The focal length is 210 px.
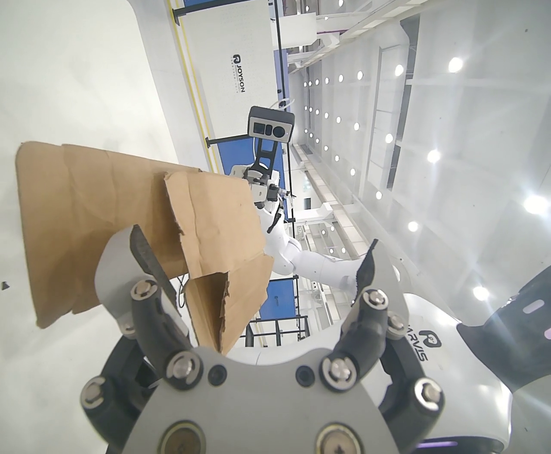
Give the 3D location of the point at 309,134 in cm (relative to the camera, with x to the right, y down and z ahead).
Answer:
(169.6, -354.5, 750.7)

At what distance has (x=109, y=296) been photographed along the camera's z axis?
0.074m

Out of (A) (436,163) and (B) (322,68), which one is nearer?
(A) (436,163)

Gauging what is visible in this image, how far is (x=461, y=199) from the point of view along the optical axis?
11.295 ft

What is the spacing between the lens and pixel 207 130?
2865mm

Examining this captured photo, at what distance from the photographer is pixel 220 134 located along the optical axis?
290.0 cm

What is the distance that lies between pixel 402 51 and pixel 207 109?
14.268 ft

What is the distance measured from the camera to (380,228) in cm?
534.7

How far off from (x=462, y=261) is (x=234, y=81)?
4.793m

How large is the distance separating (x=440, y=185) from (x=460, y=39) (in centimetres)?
238.7

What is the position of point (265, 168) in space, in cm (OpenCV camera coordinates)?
(0.5, -11.2, 36.8)

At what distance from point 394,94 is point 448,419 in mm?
5897

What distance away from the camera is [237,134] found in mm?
2882

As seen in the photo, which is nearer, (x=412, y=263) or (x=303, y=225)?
(x=412, y=263)

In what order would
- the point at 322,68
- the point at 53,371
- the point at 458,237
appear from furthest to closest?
1. the point at 322,68
2. the point at 458,237
3. the point at 53,371

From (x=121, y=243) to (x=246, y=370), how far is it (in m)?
0.071

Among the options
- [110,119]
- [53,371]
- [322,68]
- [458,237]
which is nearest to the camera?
[53,371]

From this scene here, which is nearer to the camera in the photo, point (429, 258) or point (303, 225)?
point (429, 258)

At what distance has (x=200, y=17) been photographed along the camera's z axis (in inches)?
85.47

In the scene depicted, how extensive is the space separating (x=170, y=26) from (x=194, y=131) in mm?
1076

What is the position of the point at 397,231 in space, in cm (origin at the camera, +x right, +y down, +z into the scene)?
(328.0, 2.1, 492.4)

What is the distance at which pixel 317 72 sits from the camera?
6.438 metres

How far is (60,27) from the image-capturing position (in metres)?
0.240
